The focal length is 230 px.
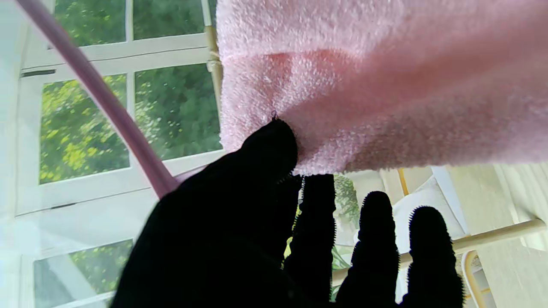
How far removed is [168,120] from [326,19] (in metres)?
0.46

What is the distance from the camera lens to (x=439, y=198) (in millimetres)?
476

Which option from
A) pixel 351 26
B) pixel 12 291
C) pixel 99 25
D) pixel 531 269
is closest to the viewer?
pixel 351 26

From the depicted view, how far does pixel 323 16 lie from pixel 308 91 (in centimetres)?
3.6

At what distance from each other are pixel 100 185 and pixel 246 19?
1.571ft

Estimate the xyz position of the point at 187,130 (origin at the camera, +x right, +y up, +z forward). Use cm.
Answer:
(-19.6, 5.3, 49.6)

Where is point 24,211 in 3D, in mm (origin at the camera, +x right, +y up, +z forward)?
(-475, -105, 425)

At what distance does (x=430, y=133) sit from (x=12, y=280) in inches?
25.86

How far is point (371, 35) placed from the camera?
0.360 ft

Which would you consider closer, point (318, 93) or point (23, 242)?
point (318, 93)

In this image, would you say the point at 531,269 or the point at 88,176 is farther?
the point at 88,176

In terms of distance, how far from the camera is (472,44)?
4.03 inches

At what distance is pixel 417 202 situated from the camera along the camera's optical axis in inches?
20.83

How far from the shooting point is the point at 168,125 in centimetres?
49.4

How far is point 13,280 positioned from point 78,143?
262mm

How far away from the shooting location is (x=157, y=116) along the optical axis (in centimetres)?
49.9

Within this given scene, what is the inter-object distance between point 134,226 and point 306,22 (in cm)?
48.4

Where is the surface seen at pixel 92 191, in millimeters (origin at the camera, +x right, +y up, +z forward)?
(-359, -69, 443)

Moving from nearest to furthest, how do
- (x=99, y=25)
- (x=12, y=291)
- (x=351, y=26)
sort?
(x=351, y=26)
(x=12, y=291)
(x=99, y=25)

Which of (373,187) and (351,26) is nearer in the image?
(351,26)

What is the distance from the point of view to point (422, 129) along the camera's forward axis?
11.2 centimetres

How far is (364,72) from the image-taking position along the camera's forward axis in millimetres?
115

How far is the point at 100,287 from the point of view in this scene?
1.389 feet
